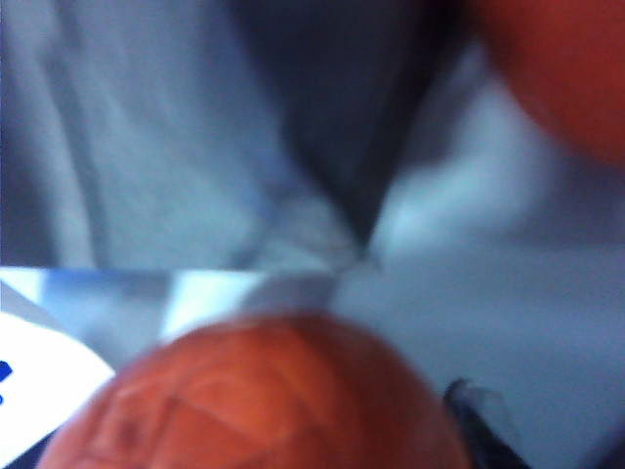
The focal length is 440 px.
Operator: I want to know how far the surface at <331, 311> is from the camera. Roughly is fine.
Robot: 5 inches
